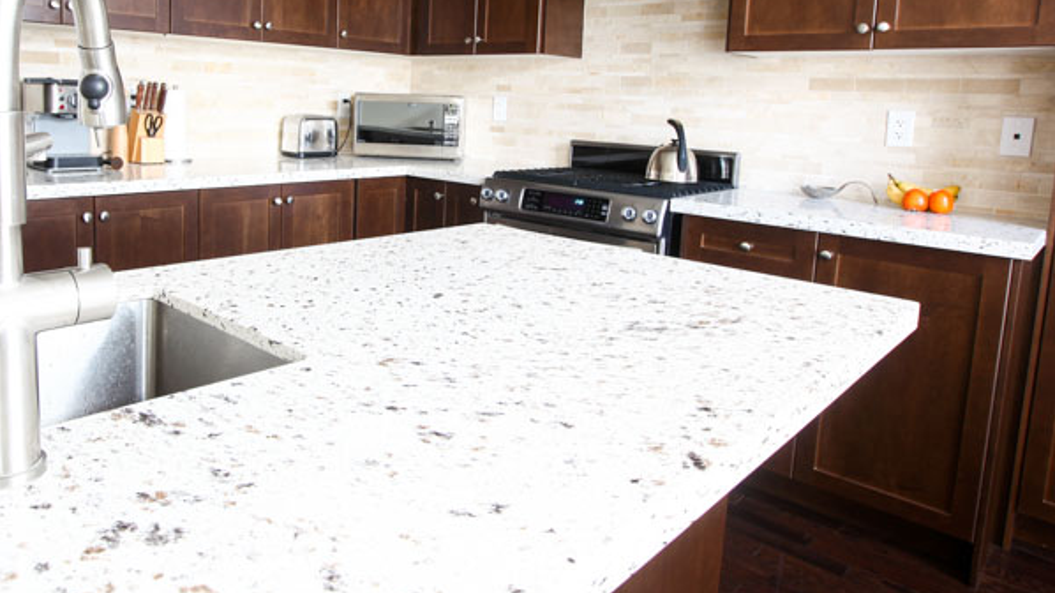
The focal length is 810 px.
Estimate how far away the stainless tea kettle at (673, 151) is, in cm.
300.4
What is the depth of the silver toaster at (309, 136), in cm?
362.7
